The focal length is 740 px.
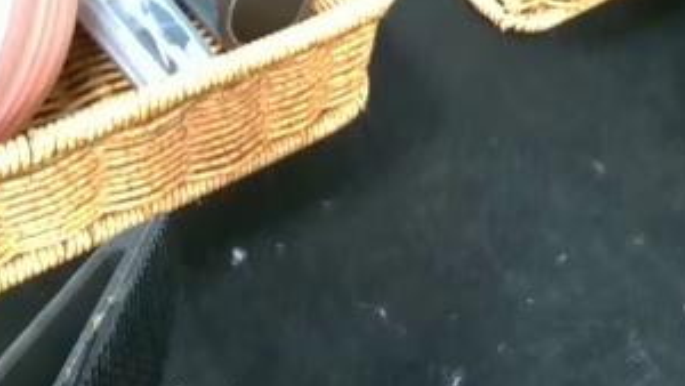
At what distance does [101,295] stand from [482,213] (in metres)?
0.210

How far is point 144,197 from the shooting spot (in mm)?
259

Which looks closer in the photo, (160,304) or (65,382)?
(65,382)

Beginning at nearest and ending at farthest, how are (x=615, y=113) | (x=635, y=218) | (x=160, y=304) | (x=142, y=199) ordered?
1. (x=160, y=304)
2. (x=142, y=199)
3. (x=635, y=218)
4. (x=615, y=113)

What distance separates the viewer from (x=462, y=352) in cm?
25.8

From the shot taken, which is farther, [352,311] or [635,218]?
[635,218]

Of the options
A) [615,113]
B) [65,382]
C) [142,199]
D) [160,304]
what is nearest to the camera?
[65,382]

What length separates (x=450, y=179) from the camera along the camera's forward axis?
0.974 ft

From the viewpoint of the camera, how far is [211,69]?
22.8cm

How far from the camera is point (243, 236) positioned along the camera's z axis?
273 millimetres

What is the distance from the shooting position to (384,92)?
31.6 cm

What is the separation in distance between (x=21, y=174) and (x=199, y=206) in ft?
0.242

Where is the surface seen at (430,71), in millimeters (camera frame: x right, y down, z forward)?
(39, -52, 325)

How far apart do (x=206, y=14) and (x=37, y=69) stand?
0.079 m

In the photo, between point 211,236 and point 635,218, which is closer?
point 211,236

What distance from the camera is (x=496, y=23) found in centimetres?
34.4

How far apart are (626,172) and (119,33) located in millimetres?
208

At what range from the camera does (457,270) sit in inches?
10.85

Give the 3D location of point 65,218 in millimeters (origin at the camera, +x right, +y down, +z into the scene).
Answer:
(-88, 9, 243)

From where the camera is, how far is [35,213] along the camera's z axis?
0.232 meters

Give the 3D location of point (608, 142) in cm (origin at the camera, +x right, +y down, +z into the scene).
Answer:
(11.6, -2.2, 31.7)

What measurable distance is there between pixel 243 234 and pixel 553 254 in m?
0.120

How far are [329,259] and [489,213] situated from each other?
68mm
